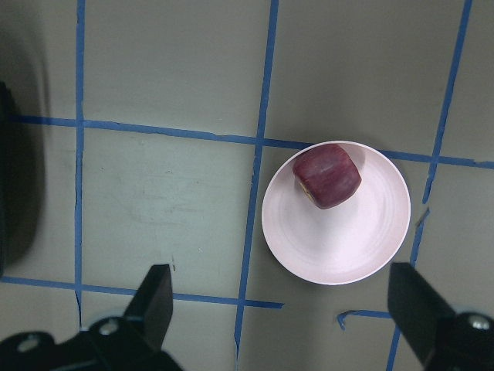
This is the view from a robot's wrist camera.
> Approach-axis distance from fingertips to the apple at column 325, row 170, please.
10.4 in
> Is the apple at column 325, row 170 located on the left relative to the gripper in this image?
No
